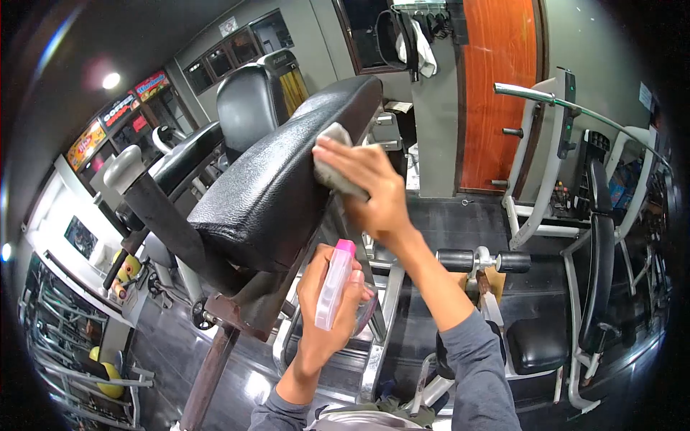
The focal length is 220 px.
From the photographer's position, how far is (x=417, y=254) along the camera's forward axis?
26.8cm

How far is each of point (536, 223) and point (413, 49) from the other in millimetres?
1264

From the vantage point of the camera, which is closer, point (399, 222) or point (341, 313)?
point (341, 313)

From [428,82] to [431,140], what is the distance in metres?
0.456

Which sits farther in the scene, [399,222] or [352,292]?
[399,222]

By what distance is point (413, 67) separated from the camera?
3.166ft

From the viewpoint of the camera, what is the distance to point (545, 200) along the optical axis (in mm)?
886

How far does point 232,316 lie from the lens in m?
0.186

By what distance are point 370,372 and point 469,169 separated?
1.659 metres

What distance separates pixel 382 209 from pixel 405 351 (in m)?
1.320

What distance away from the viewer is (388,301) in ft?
4.200

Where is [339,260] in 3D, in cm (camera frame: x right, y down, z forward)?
(-0.3, 3.2, 20.4)

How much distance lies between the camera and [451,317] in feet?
0.903

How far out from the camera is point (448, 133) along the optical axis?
4.495 feet

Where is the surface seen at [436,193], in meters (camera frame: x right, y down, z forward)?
(0.841, -0.295, 1.847)

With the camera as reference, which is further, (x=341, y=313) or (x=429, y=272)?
(x=429, y=272)

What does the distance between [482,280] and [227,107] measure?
1.350m

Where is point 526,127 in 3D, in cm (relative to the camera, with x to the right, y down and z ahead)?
(121.1, -65.0, 96.0)

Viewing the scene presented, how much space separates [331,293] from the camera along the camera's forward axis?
0.640 ft

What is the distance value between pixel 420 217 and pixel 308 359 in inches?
75.47

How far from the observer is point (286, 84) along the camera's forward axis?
1663mm
